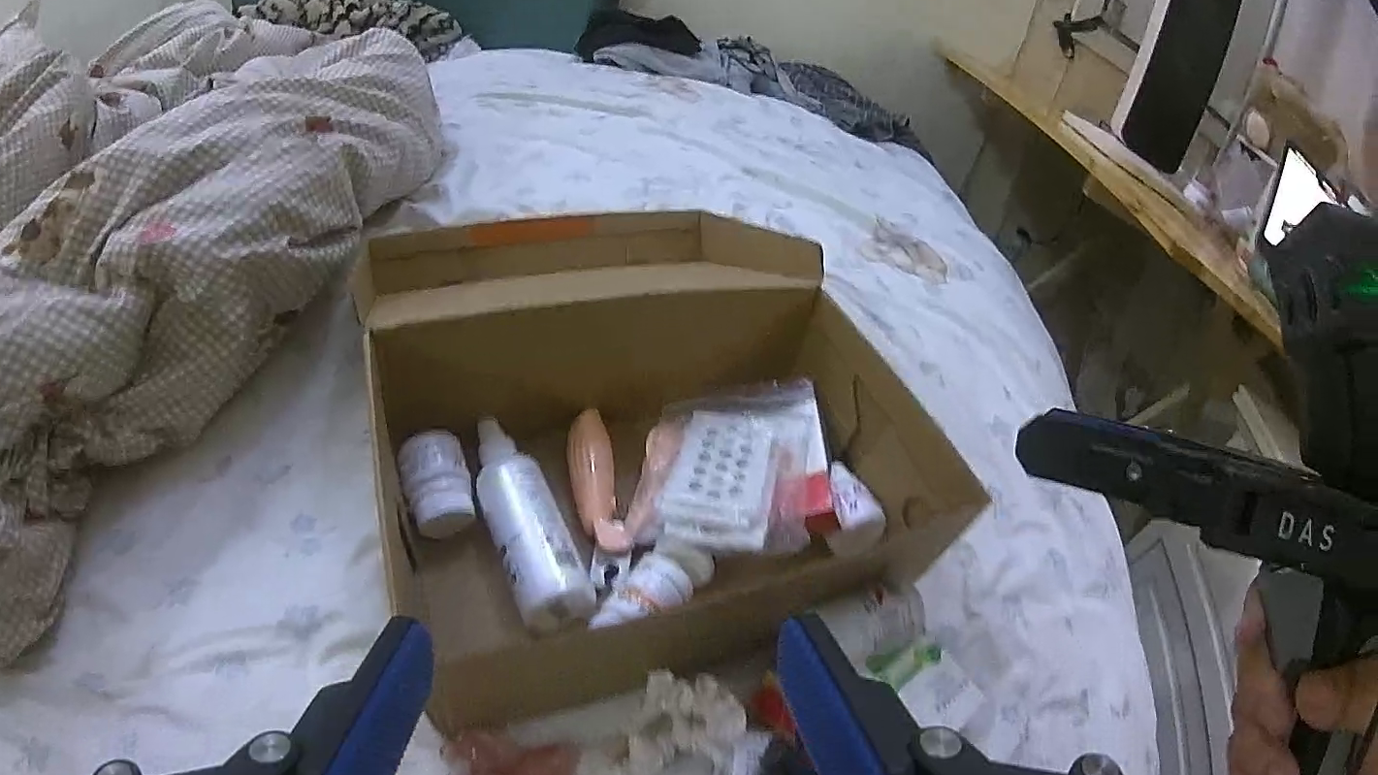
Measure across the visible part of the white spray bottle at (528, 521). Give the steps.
Real size ≈ 3.8 cm
Opposite edges: (491, 537), (560, 509)
Size in the image = sqrt((560 - 491)^2 + (537 - 509)^2) = 74 px
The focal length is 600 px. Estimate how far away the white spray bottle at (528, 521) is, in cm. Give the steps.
Depth = focal length * real size / size in the image = 600 * 3.8 / 74 = 30.8 cm
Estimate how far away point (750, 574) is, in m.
0.329
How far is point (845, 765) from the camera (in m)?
0.078
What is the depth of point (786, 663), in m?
0.109
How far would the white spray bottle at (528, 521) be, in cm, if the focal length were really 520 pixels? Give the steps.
Depth = focal length * real size / size in the image = 520 * 3.8 / 74 = 26.7 cm
